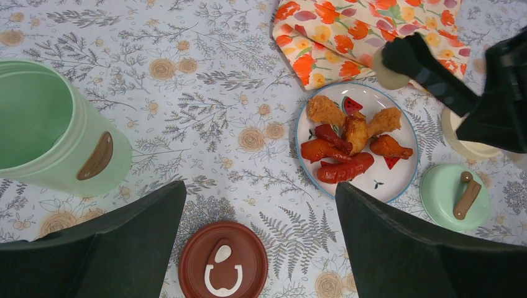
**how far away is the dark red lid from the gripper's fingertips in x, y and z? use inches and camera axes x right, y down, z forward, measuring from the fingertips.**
-1.9, 3.7, 7.9

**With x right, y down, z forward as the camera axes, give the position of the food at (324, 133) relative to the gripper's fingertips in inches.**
3.6, -1.9, 10.0

